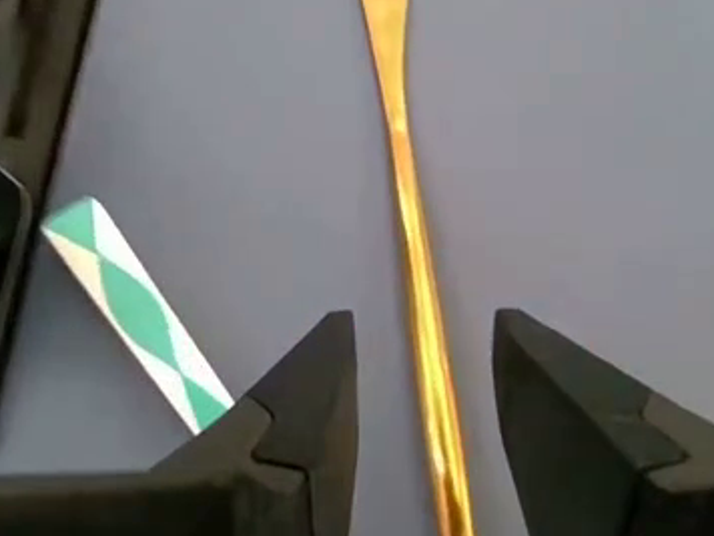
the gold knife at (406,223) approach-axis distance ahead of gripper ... 6.2 cm
